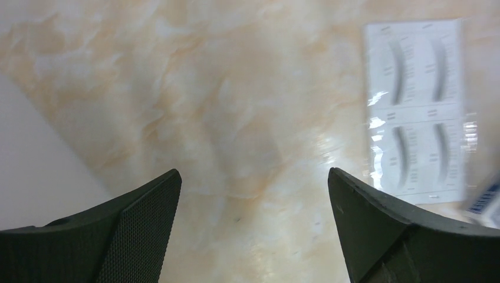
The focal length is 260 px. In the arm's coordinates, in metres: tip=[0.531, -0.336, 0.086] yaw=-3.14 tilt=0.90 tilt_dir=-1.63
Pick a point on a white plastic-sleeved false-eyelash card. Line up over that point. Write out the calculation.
White plastic-sleeved false-eyelash card: pixel (414, 52)
Going straight down, the gripper lands at: (248, 167)
Offset right in the picture ≈ 0.136 m
Offset up in the picture ≈ 0.095 m
Picture right, in the arm's axes = (cos(yaw), sin(yaw)) = (cos(-3.14), sin(-3.14)) = (-1.000, -0.002)
Picture up, in the arm's axes = (-sin(yaw), cos(yaw)) = (0.002, -1.000)
Move = offset right × picture right + offset up × picture up = 0.136 × (-1.000, -0.002) + 0.095 × (0.002, -1.000) = (-0.136, -0.095) m
Target = tip + move = (0.531, -0.336) + (-0.136, -0.095) = (0.395, -0.431) m
Distance to move = √((-0.136)² + (-0.095)²) = 0.166 m
Lined up already (within 0.02 m)? 0.166 ≥ 0.02, so no
